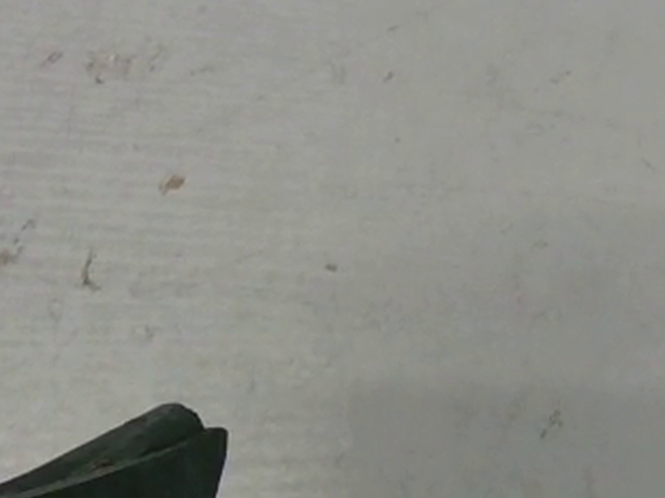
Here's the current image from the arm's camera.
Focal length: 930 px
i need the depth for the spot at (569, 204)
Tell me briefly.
The range from the camera to the spot at (569, 204) is 23.2 centimetres.
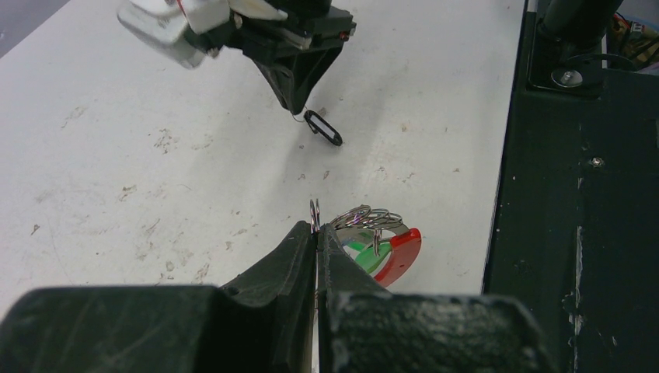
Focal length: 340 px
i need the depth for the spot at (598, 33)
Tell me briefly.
The range from the camera to the spot at (598, 33) is 35.5 centimetres.
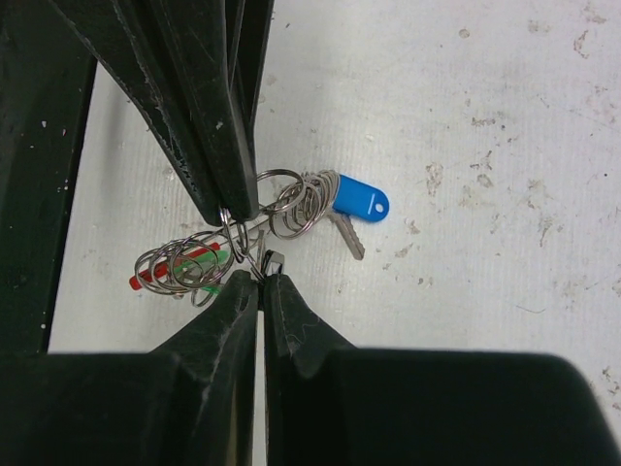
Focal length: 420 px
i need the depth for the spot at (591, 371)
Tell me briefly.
The range from the camera to the spot at (591, 371) is 27.1 centimetres.
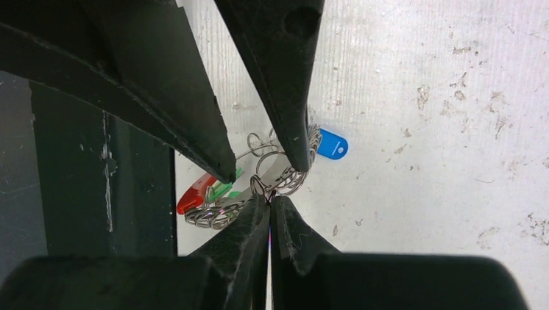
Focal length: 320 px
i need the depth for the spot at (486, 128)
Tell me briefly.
The range from the camera to the spot at (486, 128) is 28.6 centimetres.
